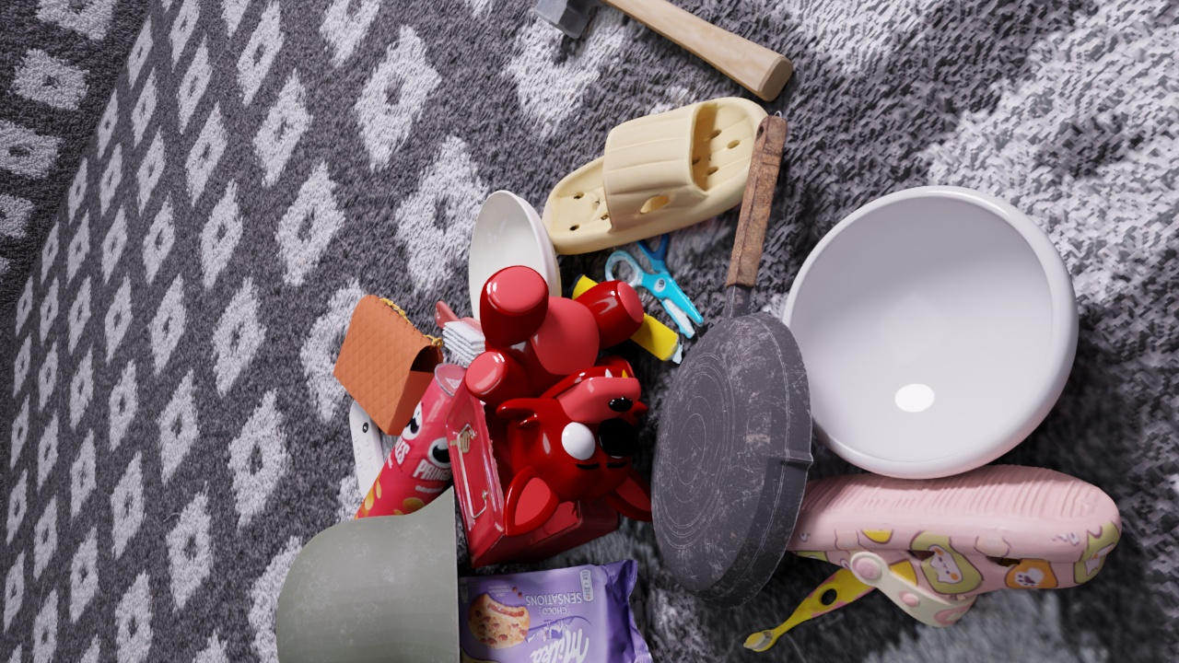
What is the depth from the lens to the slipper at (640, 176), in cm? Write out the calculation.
Opposite edges: (545, 204), (752, 149)
Actual span parallel to the image plane ≈ 18.5 cm
Apparent span = √((752 - 545)² + (204 - 149)²) = 214 px
Focal length ≈ 850 px
Depth = focal length · actual span / apparent span = 850 · 18.5 / 214 = 73.5 cm
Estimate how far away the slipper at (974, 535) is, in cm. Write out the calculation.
Opposite edges: (789, 550), (1120, 529)
Actual span parallel to the image plane ≈ 19.4 cm
Apparent span = √((1120 - 789)² + (550 - 529)²) = 332 px
Depth = focal length · actual span / apparent span = 850 · 19.4 / 332 = 49.7 cm
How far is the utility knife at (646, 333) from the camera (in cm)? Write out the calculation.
Opposite edges: (574, 283), (681, 355)
Actual span parallel to the image plane ≈ 11.5 cm
Apparent span = √((681 - 574)² + (355 - 283)²) = 129 px
Depth = focal length · actual span / apparent span = 850 · 11.5 / 129 = 75.8 cm
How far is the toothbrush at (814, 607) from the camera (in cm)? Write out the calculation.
Opposite edges: (744, 644), (860, 580)
Actual span parallel to the image plane ≈ 8.9 cm
Apparent span = √((860 - 744)² + (644 - 580)²) = 132 px
Depth = focal length · actual span / apparent span = 850 · 8.9 / 132 = 57.3 cm
